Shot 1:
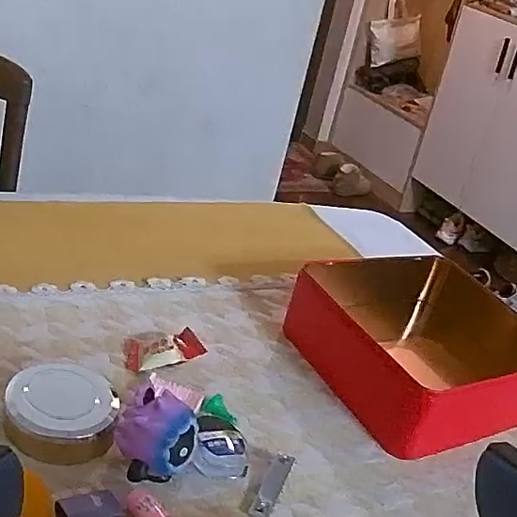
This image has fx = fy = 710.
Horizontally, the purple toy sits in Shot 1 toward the left.
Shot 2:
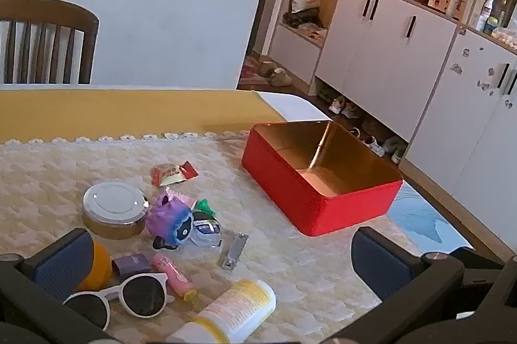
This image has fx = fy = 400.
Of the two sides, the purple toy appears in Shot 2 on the left.
